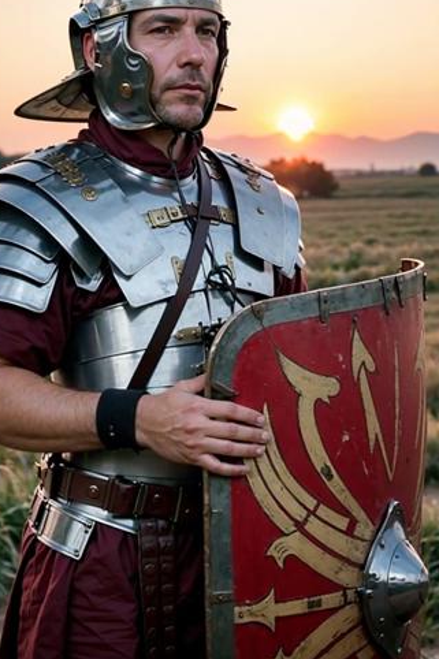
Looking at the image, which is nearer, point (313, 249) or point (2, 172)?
point (2, 172)

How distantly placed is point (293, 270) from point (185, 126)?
0.45 meters

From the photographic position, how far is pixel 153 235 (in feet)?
9.26

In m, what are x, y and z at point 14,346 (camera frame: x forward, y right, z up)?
(2.66, -0.42, -0.03)

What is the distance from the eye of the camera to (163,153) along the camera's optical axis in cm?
297

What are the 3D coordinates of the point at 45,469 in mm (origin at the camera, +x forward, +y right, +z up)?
(2913, -388, -313)

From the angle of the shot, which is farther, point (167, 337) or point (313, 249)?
point (313, 249)

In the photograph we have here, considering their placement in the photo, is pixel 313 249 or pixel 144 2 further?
pixel 313 249

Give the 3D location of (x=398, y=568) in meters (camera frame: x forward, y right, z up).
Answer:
(2.77, 0.38, -0.51)

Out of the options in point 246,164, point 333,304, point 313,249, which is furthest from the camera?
point 313,249

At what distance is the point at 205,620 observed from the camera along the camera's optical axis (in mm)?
2582

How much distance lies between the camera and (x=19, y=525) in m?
6.39

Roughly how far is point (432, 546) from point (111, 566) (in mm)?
3446

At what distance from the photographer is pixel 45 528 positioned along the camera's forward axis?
2.85 meters

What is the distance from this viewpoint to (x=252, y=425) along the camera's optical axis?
2538mm

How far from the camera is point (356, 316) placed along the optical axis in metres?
2.74

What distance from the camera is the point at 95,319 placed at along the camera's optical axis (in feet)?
9.11

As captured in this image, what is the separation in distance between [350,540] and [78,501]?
586 millimetres

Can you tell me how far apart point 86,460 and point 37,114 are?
0.93 meters

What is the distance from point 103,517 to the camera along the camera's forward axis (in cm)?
277

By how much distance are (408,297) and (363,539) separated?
1.84ft

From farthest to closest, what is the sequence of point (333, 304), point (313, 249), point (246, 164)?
point (313, 249) > point (246, 164) > point (333, 304)

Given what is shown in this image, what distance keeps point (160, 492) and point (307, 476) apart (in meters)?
0.33
